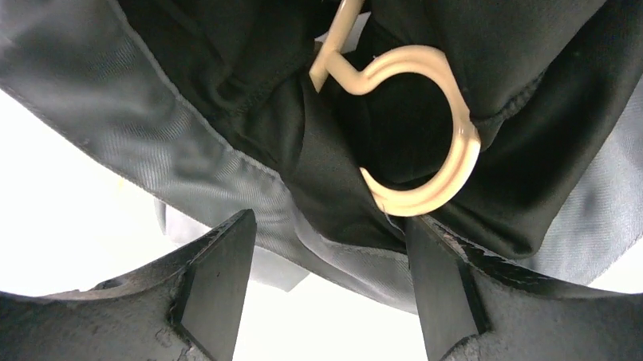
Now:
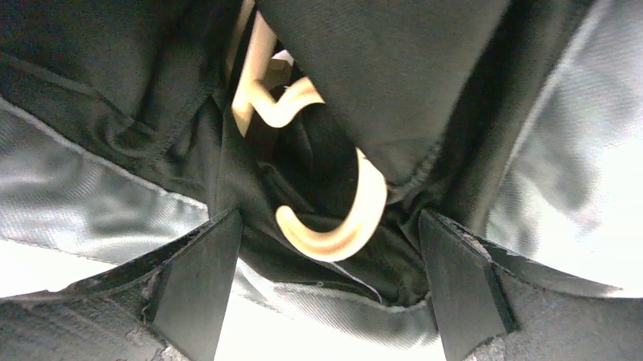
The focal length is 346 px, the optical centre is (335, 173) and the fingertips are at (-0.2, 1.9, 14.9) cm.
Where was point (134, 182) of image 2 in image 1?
[209, 132]
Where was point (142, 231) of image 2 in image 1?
[210, 182]
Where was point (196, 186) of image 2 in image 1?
[258, 147]
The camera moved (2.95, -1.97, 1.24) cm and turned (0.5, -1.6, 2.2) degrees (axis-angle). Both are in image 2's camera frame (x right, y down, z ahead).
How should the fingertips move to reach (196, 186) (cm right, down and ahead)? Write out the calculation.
Match in image 1: (258, 147)
Lens distortion: small
With the camera's turn undone = (258, 147) rotated by (-0.5, 1.6, -2.2) degrees = (267, 153)
Parallax in x = 267 - 196 = 71 px
Pixels from centre = 267 - 335 = -68 px
Depth = (focal length * move right - pixels from centre * move ahead) / parallax = (346 * 2.95 - (-68) * 1.24) / 71 = (1020.7 - (-84.32)) / 71 = 1105.02 / 71 = 15.6 cm
Right of the camera = (x - centre x) * depth / focal length = (196 - 335) * 15.6 / 346 = -6.3 cm
Down from the camera = (y - centre y) * depth / focal length = (186 - 173) * 15.6 / 346 = 0.6 cm
Offset = (right, down, depth) - fingertips = (-6.3, 0.6, 15.6) - (-0.2, 1.9, 14.9) = (-6.1, -1.3, 0.7) cm
Between the fingers? no
